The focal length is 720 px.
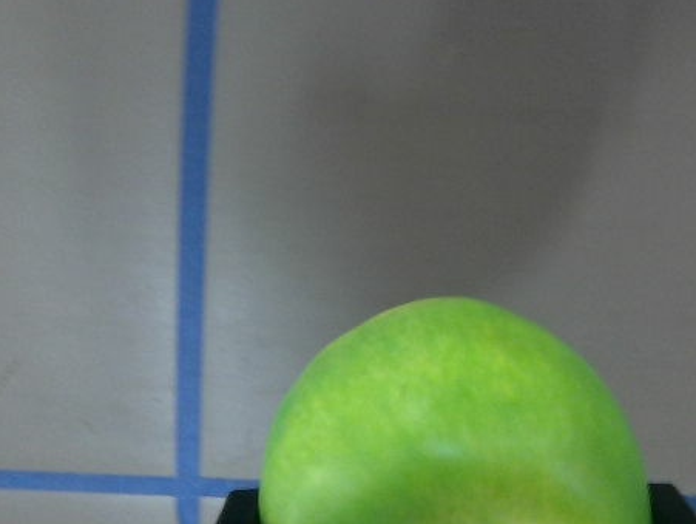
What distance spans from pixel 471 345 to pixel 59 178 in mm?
181

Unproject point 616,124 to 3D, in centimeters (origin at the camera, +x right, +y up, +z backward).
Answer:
(9.8, 5.0, -25.5)

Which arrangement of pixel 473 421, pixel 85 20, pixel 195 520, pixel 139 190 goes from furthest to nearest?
pixel 195 520
pixel 139 190
pixel 85 20
pixel 473 421

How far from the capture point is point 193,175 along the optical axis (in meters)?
0.258

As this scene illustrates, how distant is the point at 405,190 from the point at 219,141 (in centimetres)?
6.8

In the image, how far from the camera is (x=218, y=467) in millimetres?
309

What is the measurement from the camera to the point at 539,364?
5.31 inches

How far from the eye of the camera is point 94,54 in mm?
242

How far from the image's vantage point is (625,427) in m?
0.142

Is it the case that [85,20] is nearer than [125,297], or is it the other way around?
[85,20]

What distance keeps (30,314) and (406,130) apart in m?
0.157

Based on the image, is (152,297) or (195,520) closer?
(152,297)

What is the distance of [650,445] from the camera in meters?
0.313

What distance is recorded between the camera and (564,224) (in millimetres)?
270

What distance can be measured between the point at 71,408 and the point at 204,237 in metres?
0.093

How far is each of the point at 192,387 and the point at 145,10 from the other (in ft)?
0.472

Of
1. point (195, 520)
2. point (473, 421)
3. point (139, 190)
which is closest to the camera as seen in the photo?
point (473, 421)

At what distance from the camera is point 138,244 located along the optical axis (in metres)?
0.269

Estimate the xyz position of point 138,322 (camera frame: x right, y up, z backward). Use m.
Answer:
(-0.080, -0.023, -0.281)

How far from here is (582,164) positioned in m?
0.261

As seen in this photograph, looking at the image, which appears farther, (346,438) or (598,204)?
(598,204)

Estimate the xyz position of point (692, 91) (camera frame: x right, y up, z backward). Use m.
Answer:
(0.125, 0.062, -0.251)

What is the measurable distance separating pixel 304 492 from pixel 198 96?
0.158 metres
